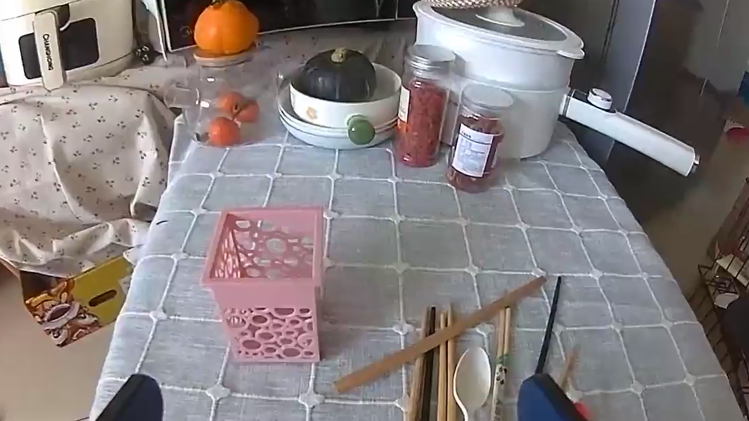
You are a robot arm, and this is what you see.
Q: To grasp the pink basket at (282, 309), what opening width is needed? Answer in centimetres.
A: 7.6 centimetres
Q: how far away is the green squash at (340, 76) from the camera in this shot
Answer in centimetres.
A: 50.0 centimetres
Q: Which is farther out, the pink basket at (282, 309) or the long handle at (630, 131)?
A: The long handle
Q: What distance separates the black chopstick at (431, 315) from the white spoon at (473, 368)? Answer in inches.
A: 2.5 inches
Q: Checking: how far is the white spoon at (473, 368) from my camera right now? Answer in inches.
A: 12.5 inches
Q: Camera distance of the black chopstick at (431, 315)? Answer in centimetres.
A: 36.2 centimetres
